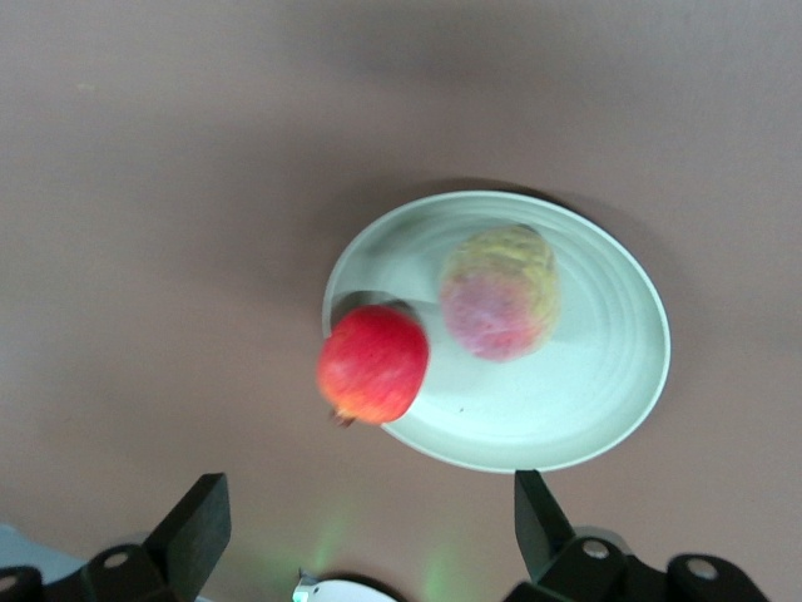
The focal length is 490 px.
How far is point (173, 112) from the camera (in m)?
0.33
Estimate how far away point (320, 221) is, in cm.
33.8
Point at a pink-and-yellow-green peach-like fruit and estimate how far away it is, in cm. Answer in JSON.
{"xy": [499, 285], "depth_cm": 25.6}
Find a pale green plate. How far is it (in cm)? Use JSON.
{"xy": [546, 410], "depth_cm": 35.6}
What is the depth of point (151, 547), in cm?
11.3
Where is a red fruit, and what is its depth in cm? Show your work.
Pixel: (374, 356)
Opposite edges: (372, 305), (372, 423)
Apparent span = 423 − 305 = 118 px
True span ≈ 7.7 cm
Depth = focal length × true span / apparent span = 490 × 7.7 / 118 = 32.0 cm
